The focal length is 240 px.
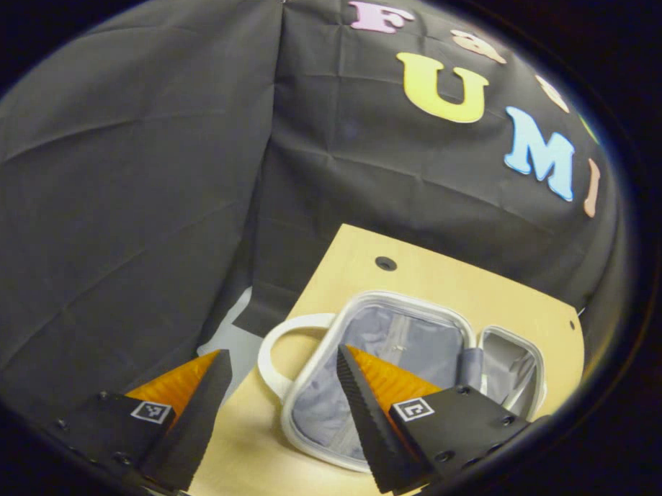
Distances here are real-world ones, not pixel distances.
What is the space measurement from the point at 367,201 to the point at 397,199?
12.1 cm

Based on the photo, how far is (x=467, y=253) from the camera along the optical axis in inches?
34.69

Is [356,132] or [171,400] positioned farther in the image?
[356,132]

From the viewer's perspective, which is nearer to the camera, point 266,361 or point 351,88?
point 266,361

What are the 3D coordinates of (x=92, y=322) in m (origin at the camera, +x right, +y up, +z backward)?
(-0.651, -0.240, -0.346)

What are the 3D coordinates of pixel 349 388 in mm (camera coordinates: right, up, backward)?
(15, -89, -108)

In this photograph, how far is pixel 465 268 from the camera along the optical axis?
2.309 feet

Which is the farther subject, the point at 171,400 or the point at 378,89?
the point at 378,89

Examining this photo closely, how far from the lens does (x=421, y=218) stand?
34.54 inches

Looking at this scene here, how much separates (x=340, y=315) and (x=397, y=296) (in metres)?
0.132

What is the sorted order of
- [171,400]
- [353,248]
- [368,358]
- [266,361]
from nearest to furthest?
1. [171,400]
2. [368,358]
3. [266,361]
4. [353,248]

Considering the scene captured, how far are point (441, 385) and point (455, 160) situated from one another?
82.1 centimetres

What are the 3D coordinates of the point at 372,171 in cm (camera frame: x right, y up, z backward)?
(17.0, 33.4, -84.9)

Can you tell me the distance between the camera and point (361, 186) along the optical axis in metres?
0.885

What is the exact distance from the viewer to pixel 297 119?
80.9 cm

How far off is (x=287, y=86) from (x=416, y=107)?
0.528 m

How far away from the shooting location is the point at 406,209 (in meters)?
0.878

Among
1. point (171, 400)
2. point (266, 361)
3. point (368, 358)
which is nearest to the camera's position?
point (171, 400)

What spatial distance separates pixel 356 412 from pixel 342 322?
25.9 cm

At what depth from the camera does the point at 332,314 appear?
36.8 centimetres

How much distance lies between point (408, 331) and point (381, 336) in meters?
0.056

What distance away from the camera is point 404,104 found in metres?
0.683

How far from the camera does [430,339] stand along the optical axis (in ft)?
1.171
